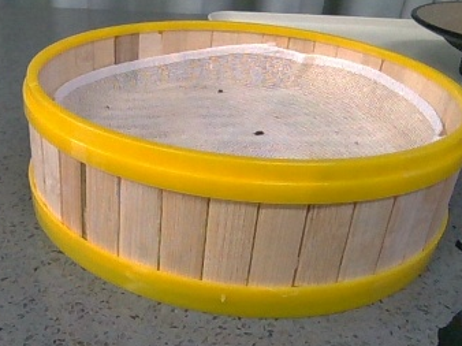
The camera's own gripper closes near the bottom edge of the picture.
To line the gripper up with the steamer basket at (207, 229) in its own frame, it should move 0.4 inches right and 1.2 inches down.
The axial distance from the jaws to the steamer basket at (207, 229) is 3.7 inches.
